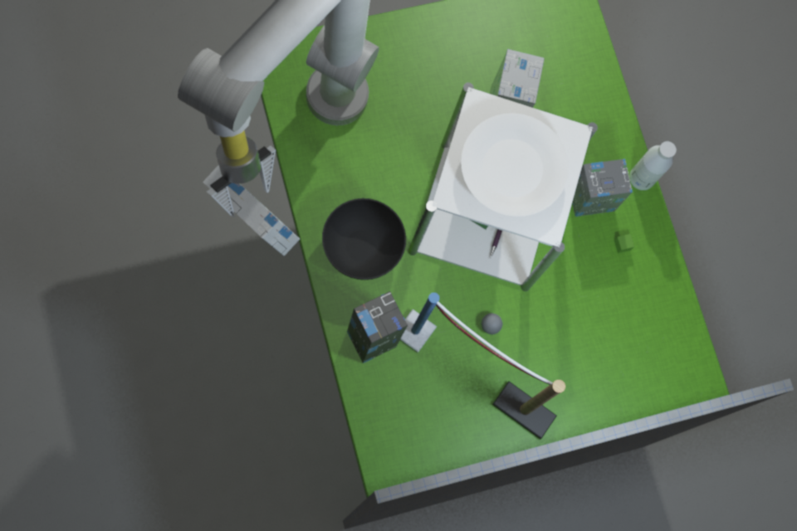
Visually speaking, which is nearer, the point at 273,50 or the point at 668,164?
the point at 273,50

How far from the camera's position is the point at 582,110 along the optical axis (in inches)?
95.12

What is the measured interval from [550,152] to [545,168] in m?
0.03

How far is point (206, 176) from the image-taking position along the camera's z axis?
295.3 centimetres

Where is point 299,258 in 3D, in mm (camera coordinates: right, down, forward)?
(-234, -17, 2925)

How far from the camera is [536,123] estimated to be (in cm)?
207.1

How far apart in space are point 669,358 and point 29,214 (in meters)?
1.51

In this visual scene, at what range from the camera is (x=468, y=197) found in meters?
2.05

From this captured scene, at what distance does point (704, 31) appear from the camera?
318.6cm

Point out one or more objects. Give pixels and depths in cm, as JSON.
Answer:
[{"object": "cube", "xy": [623, 243], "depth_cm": 232.7}, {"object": "bottle", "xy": [652, 166], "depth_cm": 227.6}]

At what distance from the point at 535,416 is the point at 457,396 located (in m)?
0.14

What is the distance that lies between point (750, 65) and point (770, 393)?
4.471ft

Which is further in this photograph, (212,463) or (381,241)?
(212,463)

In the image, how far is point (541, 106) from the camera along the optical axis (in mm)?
2409

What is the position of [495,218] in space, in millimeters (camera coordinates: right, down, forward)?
(159, -77, 2043)

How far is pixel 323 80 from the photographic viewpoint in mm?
2257

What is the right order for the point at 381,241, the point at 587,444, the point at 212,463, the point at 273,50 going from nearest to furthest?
the point at 273,50, the point at 587,444, the point at 381,241, the point at 212,463

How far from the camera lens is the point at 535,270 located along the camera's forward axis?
2182 mm
